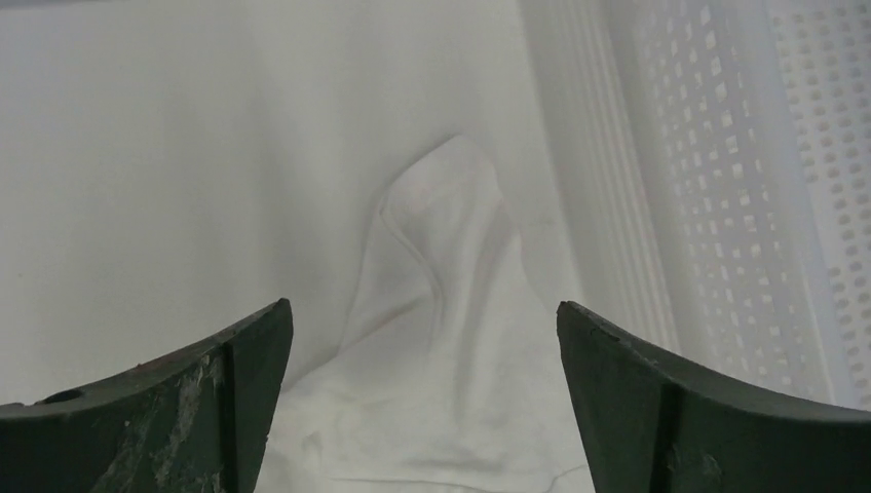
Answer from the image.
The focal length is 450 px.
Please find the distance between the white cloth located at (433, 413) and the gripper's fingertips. About 3.7 inches.
